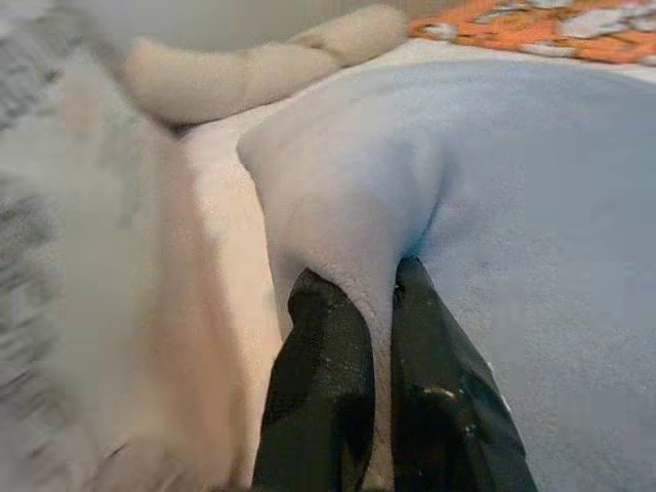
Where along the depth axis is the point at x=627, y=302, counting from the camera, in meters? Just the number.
0.094
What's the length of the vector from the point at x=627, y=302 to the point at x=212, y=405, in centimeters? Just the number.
31.2
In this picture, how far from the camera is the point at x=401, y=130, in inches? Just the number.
4.6
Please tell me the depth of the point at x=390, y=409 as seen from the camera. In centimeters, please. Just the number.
6.8
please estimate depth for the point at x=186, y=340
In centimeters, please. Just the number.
36.6
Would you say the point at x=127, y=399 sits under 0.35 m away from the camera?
Yes
